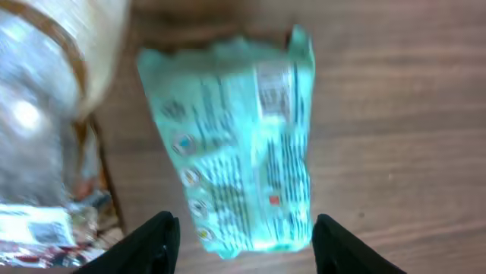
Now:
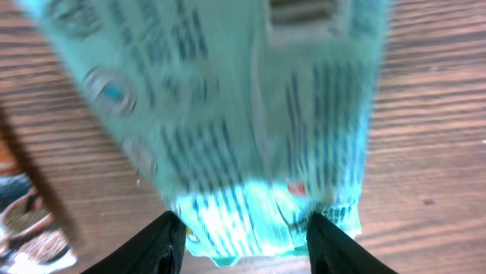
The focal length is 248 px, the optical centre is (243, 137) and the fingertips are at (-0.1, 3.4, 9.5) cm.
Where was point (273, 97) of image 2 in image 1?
[263, 147]
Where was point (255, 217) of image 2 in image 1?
[250, 221]
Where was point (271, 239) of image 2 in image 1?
[260, 238]
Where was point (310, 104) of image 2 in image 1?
[279, 152]
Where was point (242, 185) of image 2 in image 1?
[244, 197]
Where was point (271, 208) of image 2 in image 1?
[260, 214]
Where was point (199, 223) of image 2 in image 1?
[215, 225]
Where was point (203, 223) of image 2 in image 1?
[217, 225]
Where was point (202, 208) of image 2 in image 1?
[220, 213]
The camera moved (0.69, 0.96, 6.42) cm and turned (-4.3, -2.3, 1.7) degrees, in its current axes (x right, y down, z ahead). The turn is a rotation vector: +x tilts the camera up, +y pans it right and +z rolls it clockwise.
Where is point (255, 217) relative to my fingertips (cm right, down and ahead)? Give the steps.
Match in image 1: (250, 221)
Lens distortion: small, but the shift is too small to rely on once the turn is undone
Depth by eye ≈ 8.9 cm
Right of the camera = (x − centre x) × depth / focal length = (255 − 243) × 8.9 / 248 = 0.4 cm
Down from the camera = (y − centre y) × depth / focal length = (217 − 137) × 8.9 / 248 = 2.9 cm
Offset = (right, down, depth) − fingertips = (0.4, 2.9, 8.9) − (-0.1, 3.4, 9.5) = (0.5, -0.5, -0.6) cm
Is that point where the fingertips would close? yes
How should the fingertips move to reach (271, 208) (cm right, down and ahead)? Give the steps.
Match in image 1: (260, 214)
Lens distortion: small
Corrected for the turn = (260, 214) rotated by (4.3, 2.3, -1.7) degrees = (272, 194)
Shift in y = 194 − 208 = -14 px
Pixels from centre = 194 − 137 = 57 px
Depth = (focal length × move down − pixels from centre × move ahead) / shift = (248 × 0.96 − 57 × 6.42) / (-14) = (238.08 − 365.94) / (-14) = -127.86 / (-14) = 9.1 cm
Right of the camera = (x − centre x) × depth / focal length = (271 − 243) × 9.1 / 248 = 1.0 cm
Down from the camera = (y − centre y) × depth / focal length = (208 − 137) × 9.1 / 248 = 2.6 cm
Offset = (right, down, depth) − fingertips = (1.0, 2.6, 9.1) − (-0.1, 3.4, 9.5) = (1.1, -0.8, -0.4) cm
Is that point where the fingertips would close? yes
